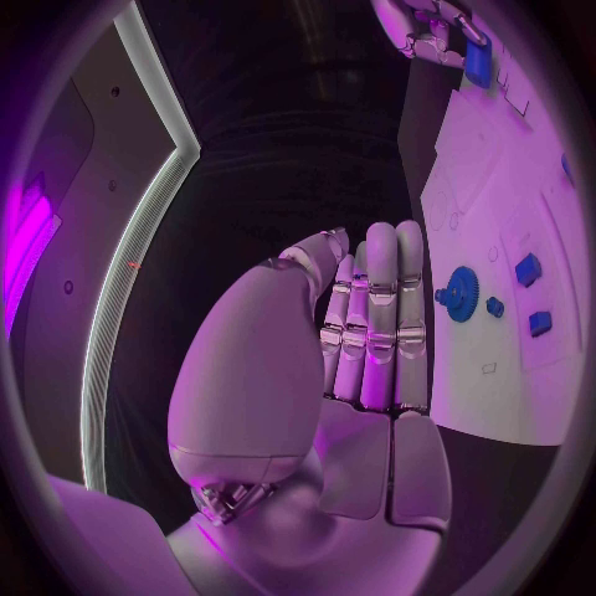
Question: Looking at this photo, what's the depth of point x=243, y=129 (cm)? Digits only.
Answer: 107.0

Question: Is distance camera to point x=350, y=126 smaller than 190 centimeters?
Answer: yep

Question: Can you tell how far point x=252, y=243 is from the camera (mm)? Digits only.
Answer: 741

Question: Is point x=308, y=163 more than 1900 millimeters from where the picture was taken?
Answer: nope

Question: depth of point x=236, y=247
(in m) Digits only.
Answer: 0.760

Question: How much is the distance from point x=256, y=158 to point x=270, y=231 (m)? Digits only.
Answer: 0.552

